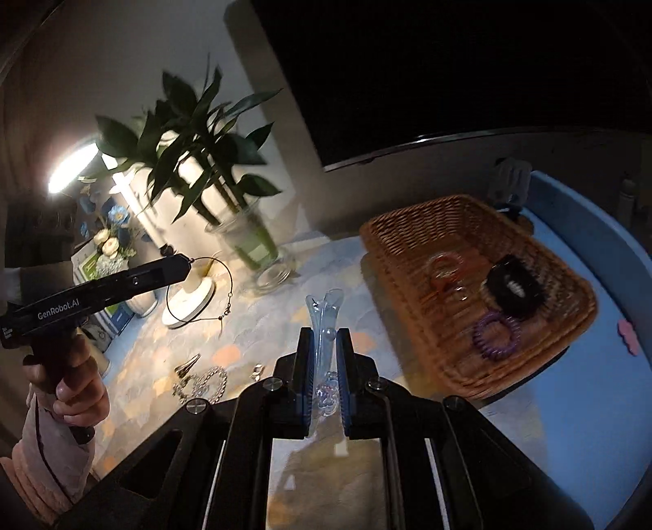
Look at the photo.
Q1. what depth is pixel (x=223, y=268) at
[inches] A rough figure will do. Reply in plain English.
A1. The depth of pixel (x=223, y=268) is 23 inches.

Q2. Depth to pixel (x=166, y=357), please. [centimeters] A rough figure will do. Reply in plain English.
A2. The z-distance from the camera to pixel (x=166, y=357) is 40 centimeters.

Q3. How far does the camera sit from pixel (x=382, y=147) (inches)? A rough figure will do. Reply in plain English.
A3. Looking through the camera, pixel (x=382, y=147) is about 13 inches away.

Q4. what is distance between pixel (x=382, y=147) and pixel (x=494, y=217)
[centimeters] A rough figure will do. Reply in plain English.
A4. Between pixel (x=382, y=147) and pixel (x=494, y=217), the distance is 19 centimeters.

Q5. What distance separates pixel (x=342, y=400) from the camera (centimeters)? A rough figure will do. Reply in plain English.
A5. The z-distance from the camera to pixel (x=342, y=400) is 8 centimeters.

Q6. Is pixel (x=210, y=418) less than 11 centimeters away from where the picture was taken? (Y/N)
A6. Y.

